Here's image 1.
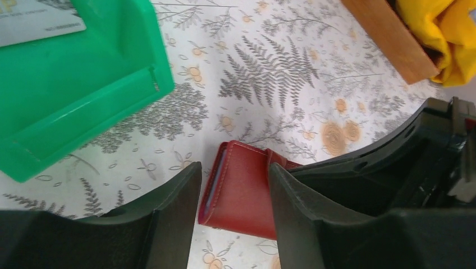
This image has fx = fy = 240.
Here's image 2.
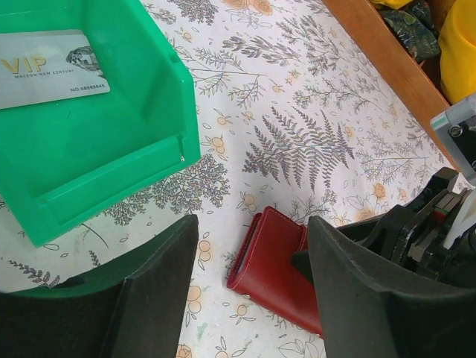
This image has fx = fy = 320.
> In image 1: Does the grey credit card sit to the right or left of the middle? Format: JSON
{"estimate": "left"}
